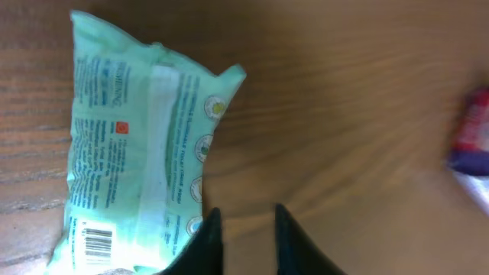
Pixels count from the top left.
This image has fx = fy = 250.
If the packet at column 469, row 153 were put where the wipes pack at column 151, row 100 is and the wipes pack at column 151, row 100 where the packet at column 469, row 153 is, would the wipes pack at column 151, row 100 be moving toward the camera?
No.
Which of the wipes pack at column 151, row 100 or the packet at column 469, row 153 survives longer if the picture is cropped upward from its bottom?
The wipes pack.
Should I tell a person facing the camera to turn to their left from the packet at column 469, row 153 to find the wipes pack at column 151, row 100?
No.
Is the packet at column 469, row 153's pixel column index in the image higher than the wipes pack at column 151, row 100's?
Yes.
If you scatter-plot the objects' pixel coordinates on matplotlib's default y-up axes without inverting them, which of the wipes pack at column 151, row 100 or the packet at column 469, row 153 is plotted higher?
The packet.
